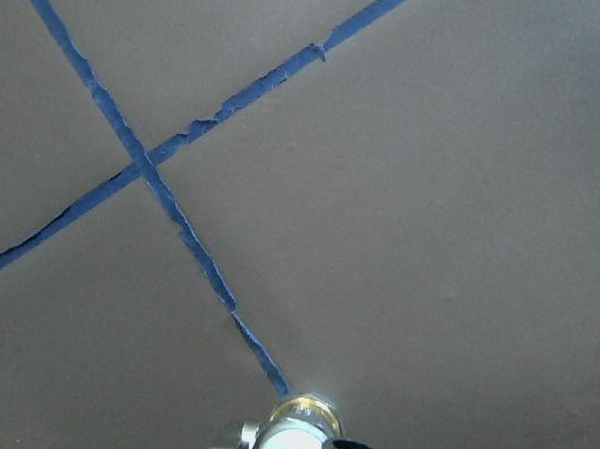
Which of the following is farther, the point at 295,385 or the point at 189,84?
the point at 189,84

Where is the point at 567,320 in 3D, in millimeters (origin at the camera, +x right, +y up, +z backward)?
(150, -54, -298)

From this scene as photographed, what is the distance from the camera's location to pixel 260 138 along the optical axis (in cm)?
32.1

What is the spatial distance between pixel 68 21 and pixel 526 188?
298mm

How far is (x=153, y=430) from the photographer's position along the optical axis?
309 mm

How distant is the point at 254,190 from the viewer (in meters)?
0.318

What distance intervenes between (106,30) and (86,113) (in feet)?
0.179

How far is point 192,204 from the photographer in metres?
0.320

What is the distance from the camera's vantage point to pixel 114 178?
12.81 inches

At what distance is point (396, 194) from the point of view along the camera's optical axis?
0.312 meters

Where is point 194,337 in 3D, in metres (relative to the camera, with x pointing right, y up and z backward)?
(-0.063, -0.067, -0.312)

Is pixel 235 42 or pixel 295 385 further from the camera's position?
pixel 235 42

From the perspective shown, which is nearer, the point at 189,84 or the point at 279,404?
the point at 279,404

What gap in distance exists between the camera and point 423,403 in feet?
0.982

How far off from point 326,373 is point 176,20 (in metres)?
0.235

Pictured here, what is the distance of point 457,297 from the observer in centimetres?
30.4

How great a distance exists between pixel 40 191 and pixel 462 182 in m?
0.256

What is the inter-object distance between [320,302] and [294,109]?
0.384 feet

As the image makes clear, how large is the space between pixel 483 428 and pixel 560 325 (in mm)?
72

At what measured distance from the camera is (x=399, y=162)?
0.314 metres

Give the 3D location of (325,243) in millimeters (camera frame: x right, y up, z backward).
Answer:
(15, -11, -312)
